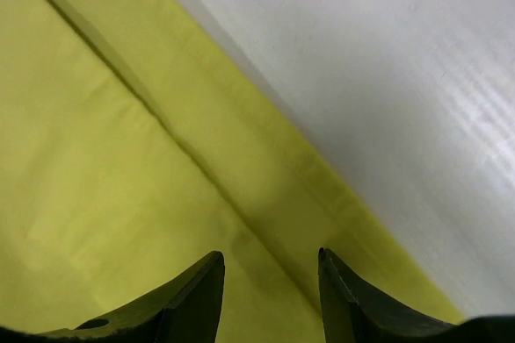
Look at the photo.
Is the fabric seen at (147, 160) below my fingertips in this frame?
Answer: no
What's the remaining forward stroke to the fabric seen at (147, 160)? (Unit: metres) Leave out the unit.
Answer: 0.048
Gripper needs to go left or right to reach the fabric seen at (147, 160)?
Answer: left
